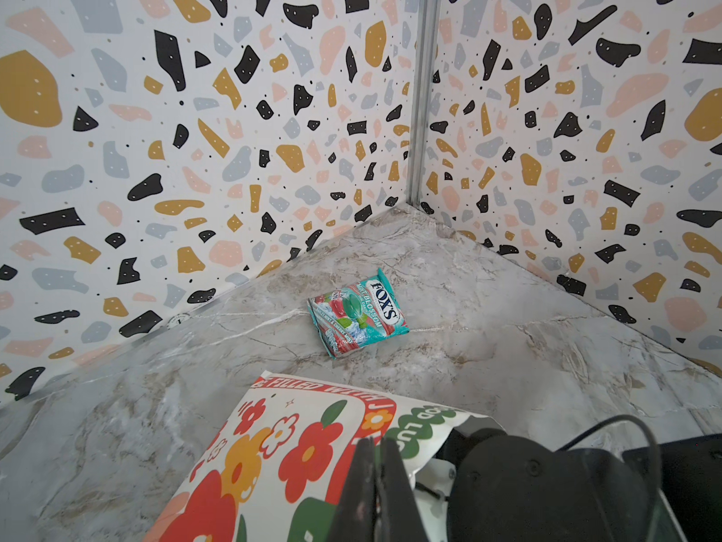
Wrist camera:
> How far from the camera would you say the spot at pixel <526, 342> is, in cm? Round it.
49
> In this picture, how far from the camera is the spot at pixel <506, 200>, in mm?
662
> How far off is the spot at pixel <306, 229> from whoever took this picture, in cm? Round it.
68
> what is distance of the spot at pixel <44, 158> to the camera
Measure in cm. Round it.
39
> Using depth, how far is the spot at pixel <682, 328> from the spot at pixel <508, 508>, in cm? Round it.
63
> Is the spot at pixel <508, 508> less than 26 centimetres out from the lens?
yes
